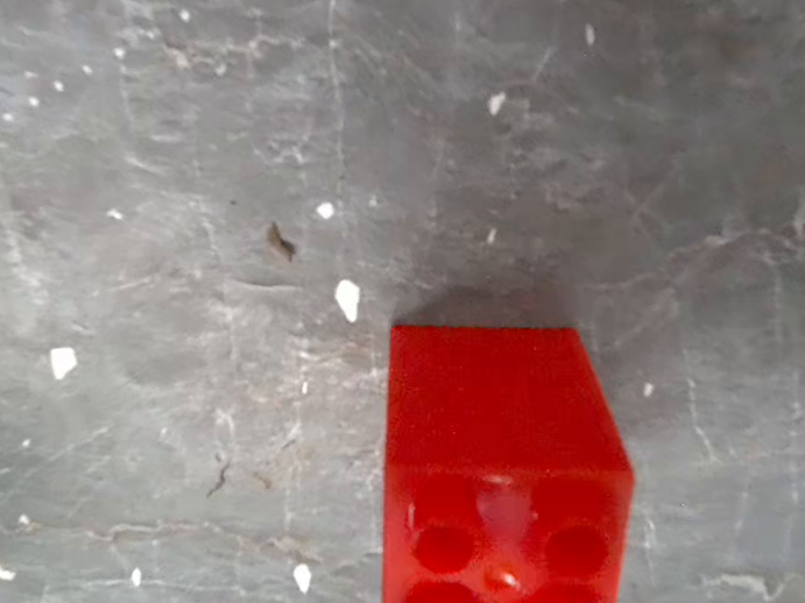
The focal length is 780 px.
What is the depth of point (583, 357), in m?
0.124
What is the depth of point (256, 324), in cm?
13.2
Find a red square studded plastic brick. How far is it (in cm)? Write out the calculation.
Pixel: (506, 455)
Edges: (384, 502), (628, 507)
Size in the image = sqrt((628 - 384)^2 + (507 - 502)^2) = 244 px
Real size: about 3.1 cm
Depth = focal length * real size / size in the image = 780 * 3.1 / 244 = 9.9 cm
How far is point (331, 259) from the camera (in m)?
0.128
